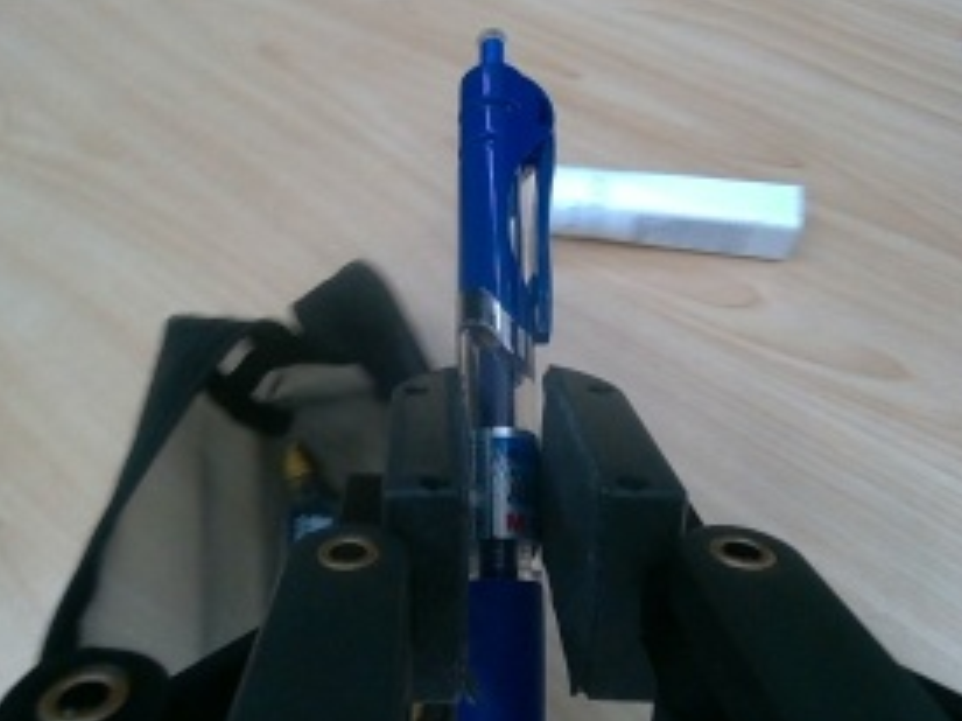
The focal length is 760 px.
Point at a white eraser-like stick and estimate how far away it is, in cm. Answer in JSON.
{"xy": [680, 211], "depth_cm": 25.7}
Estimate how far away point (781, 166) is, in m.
0.283
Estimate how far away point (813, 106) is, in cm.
29.5
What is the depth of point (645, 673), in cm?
7.9
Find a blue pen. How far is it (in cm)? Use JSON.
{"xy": [501, 334], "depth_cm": 10.8}
